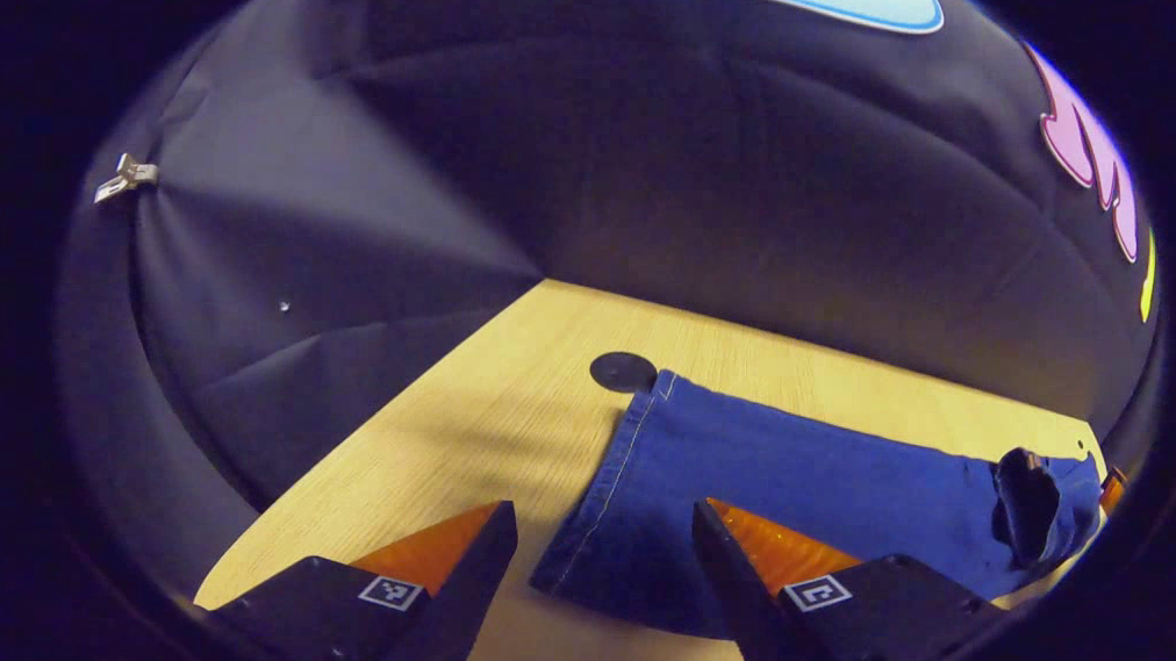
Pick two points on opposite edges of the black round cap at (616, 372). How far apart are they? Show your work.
True span ≈ 5.2 cm
Edges: (590, 372), (657, 372)
Apparent span = 657 − 590 = 67 px
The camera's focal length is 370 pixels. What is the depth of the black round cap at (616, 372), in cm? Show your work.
Depth = focal length × true span ÷ apparent span = 370 × 5.2 ÷ 67 = 28.7 cm
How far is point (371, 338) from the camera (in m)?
0.373
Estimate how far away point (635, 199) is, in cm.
30.2
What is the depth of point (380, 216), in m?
0.318
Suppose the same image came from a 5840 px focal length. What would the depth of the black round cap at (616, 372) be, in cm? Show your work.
Depth = focal length × true span ÷ apparent span = 5840 × 5.2 ÷ 67 = 453.3 cm
